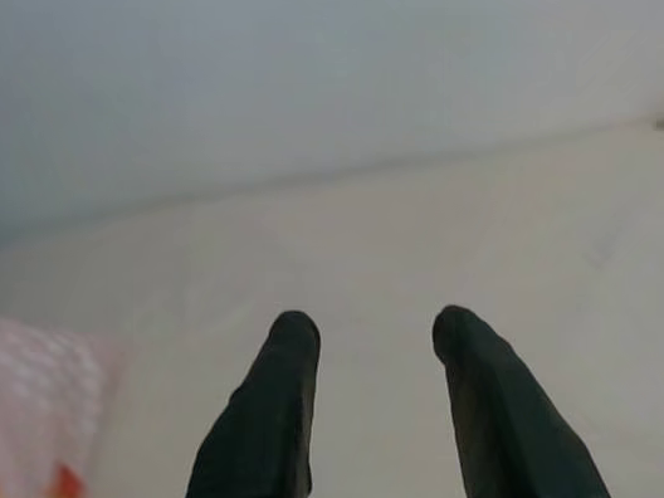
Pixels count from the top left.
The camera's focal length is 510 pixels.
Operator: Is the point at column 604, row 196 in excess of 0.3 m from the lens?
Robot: Yep.
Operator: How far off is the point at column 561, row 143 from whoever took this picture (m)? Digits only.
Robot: 0.892
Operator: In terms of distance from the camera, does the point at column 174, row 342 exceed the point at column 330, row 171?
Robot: Nope.
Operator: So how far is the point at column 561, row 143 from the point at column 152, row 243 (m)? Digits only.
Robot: 0.706
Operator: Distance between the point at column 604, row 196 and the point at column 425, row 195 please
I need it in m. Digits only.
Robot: 0.262
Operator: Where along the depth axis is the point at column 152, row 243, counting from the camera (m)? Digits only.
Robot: 0.795
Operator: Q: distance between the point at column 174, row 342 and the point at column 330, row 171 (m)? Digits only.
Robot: 0.407
